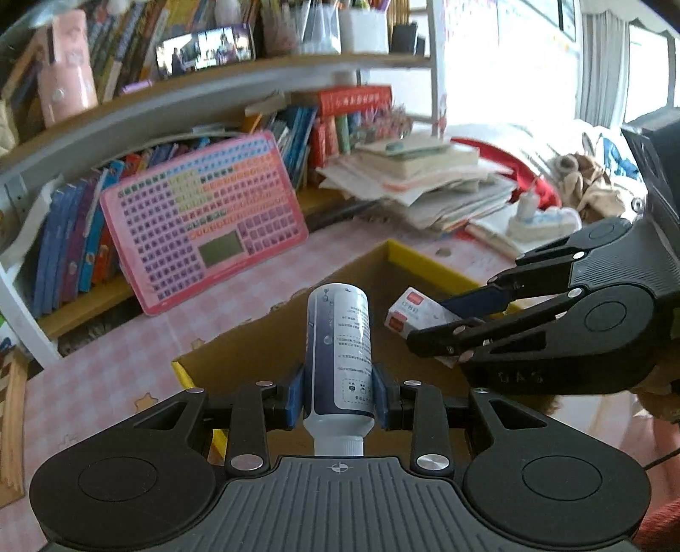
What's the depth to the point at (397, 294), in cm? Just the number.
34.6
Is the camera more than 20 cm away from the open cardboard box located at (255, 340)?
yep
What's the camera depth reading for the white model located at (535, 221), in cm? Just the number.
50.5
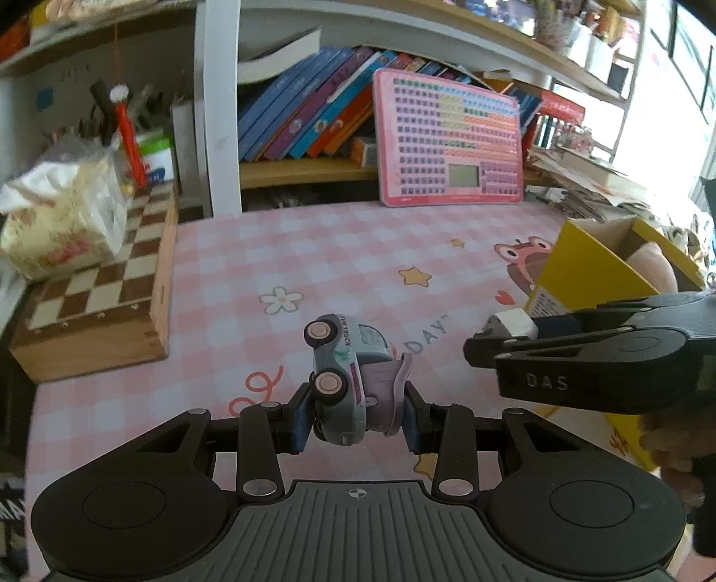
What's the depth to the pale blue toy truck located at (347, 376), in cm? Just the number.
12.9
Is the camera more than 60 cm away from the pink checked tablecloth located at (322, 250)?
nope
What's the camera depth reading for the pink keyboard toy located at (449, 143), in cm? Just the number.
48.1
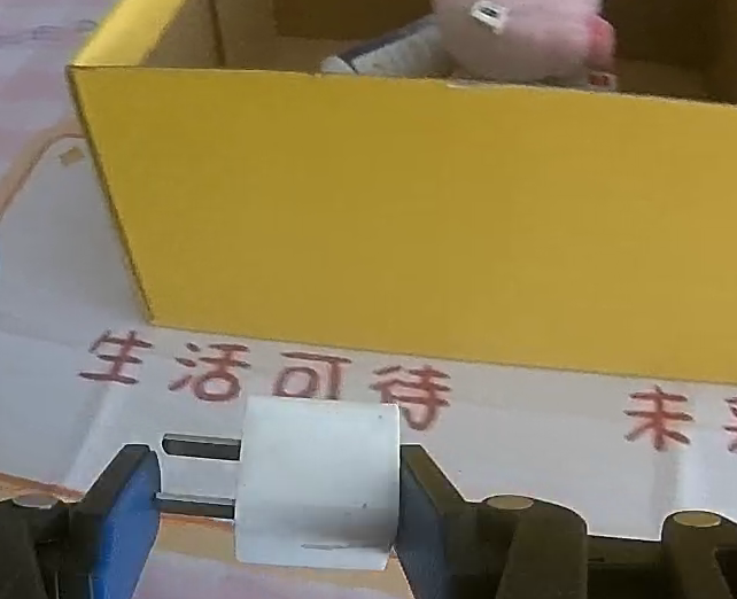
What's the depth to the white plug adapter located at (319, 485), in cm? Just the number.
13.3
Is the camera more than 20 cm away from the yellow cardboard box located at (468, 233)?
yep
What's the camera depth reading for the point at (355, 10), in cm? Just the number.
44.2
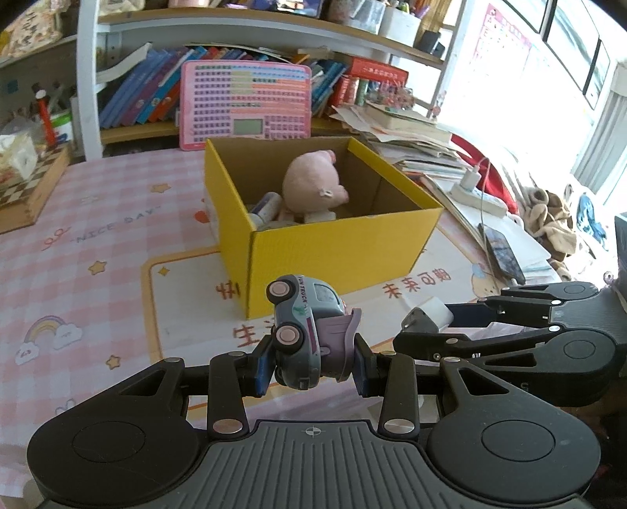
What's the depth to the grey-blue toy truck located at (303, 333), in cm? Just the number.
12.7
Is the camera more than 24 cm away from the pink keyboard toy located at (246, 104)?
yep
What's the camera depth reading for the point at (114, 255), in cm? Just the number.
32.3
